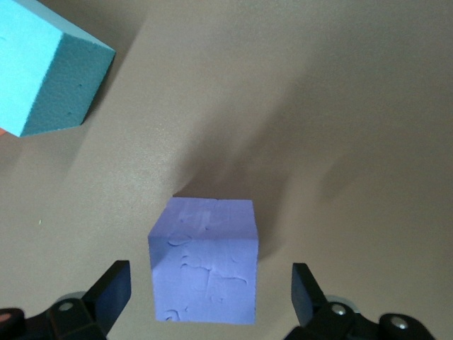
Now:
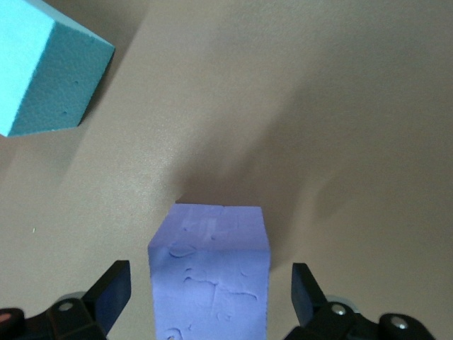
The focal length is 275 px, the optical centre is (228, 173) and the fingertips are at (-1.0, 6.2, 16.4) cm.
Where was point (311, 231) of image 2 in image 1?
[302, 222]
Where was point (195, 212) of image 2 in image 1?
[190, 205]
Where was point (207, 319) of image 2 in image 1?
[201, 301]
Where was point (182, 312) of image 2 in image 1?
[180, 295]
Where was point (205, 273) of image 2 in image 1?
[199, 260]
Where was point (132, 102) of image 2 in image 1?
[131, 102]
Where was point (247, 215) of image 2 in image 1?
[239, 208]
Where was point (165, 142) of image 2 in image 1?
[163, 139]
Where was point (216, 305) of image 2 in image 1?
[210, 289]
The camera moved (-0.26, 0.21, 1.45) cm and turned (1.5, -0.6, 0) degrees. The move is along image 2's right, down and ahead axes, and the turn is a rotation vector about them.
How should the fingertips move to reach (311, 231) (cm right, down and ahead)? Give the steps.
Same point in image 1: (302, 222)
Lens distortion: small
Corrected for the turn = (302, 222) rotated by (-1.5, 0.6, 0) degrees = (305, 230)
Disparity in x = 305 − 311 = -6 px, too small to triangulate
Depth by eye ≈ 19.7 cm
Right of the camera = (x − centre x) × depth / focal length = (311 − 228) × 19.7 / 275 = 5.9 cm
Down from the camera = (y − centre y) × depth / focal length = (231 − 173) × 19.7 / 275 = 4.2 cm
From the fingertips = (right, down, depth) − fingertips = (5.9, 4.2, 19.7) − (-1.0, 6.2, 16.4) = (6.9, -2.0, 3.3) cm
Would the fingertips close on that exact spot? no
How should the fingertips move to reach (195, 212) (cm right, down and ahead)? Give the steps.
Same point in image 1: (190, 205)
Lens distortion: small
Corrected for the turn = (190, 205) rotated by (-1.5, 0.6, 0) degrees = (193, 212)
Disparity in x = 193 − 195 = -2 px, too small to triangulate
Depth by eye ≈ 18.2 cm
Right of the camera = (x − centre x) × depth / focal length = (195 − 228) × 18.2 / 275 = -2.2 cm
Down from the camera = (y − centre y) × depth / focal length = (212 − 173) × 18.2 / 275 = 2.6 cm
From the fingertips = (right, down, depth) − fingertips = (-2.2, 2.6, 18.2) − (-1.0, 6.2, 16.4) = (-1.2, -3.6, 1.8) cm
Would the fingertips close on that exact spot? no
